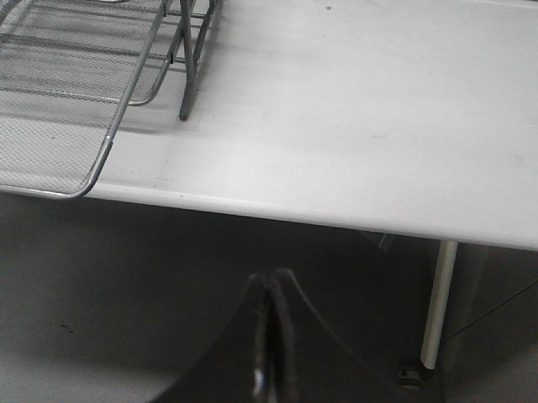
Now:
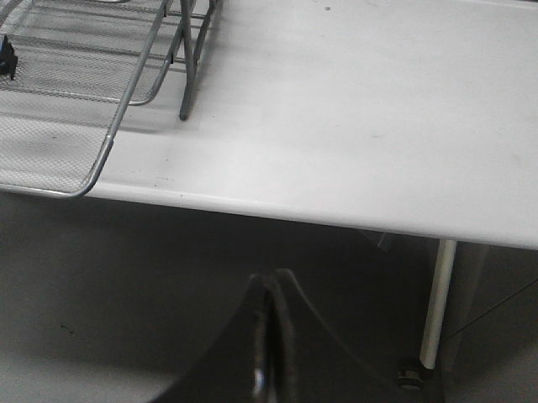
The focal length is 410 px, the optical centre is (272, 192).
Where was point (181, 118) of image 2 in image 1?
[181, 118]
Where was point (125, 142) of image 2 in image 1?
[125, 142]
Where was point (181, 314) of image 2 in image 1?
[182, 314]
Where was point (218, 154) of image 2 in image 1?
[218, 155]
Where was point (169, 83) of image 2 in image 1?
[169, 83]
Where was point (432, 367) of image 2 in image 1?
[433, 367]
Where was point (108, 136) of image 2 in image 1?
[108, 136]
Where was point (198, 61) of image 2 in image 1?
[198, 61]
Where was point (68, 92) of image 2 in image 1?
[67, 92]
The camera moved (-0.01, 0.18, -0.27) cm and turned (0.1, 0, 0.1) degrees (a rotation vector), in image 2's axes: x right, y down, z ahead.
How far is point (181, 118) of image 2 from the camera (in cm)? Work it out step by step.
Same point in image 1: (181, 118)
Lens distortion: small
With the camera's turn undone = (181, 118) rotated by (-0.1, 0, -0.1) degrees = (181, 119)
Shift in y = 119 - 118 = 1 px, too small to triangulate
Estimated depth ~ 50.9 cm
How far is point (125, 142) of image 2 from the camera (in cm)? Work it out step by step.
Same point in image 1: (125, 142)
Lens distortion: small
With the camera's turn undone = (125, 142) rotated by (-0.1, 0, -0.1) degrees = (125, 143)
Shift in y = 143 - 142 = 1 px, too small to triangulate
Estimated depth ~ 48.7 cm
